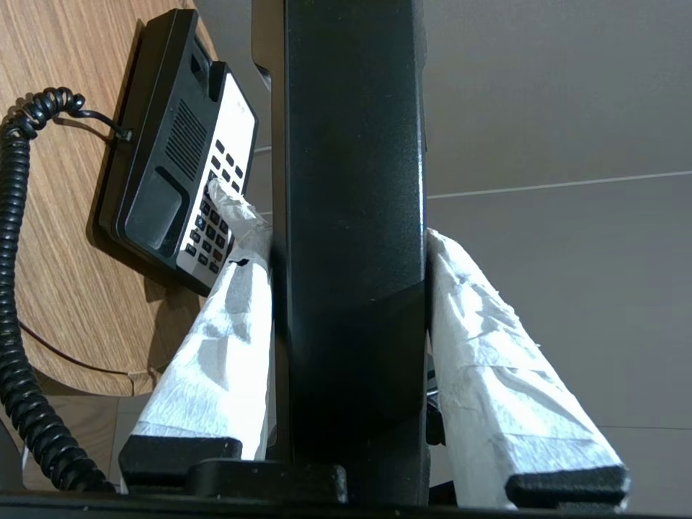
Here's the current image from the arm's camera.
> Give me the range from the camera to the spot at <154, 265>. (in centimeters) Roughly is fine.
37 centimeters
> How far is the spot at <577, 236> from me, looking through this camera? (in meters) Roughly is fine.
1.02 meters
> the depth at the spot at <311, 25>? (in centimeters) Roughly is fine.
10 centimeters
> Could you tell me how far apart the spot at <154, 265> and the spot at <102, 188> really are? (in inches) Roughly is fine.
3 inches
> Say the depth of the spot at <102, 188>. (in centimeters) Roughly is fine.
34 centimeters
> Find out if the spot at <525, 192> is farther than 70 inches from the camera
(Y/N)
N
